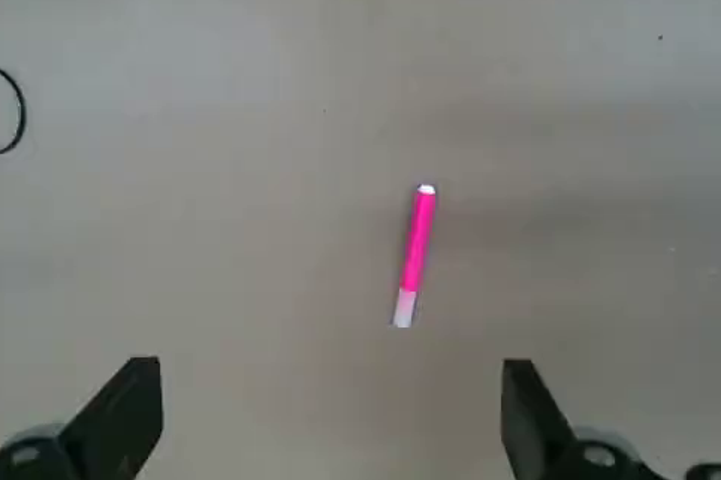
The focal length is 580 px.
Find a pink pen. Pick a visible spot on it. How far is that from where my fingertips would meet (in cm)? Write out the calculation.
Where the fingertips would meet: pixel (335, 368), depth ~ 15.6 cm
Pink pen: pixel (413, 256), depth ~ 52.1 cm
Forward = object depth - fingertip depth = 52.1 - 15.6 = 36.5 cm
Right of the fingertips ~ 5.1 cm
Down from the fingertips ~ 1.8 cm
Total distance = sqrt(forward**2 + right**2 + down**2) = sqrt(36.5**2 + 5.1**2 + 1.8**2) = 36.9 cm
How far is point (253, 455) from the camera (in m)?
0.561
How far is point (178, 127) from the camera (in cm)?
51.1
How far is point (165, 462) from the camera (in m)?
0.561
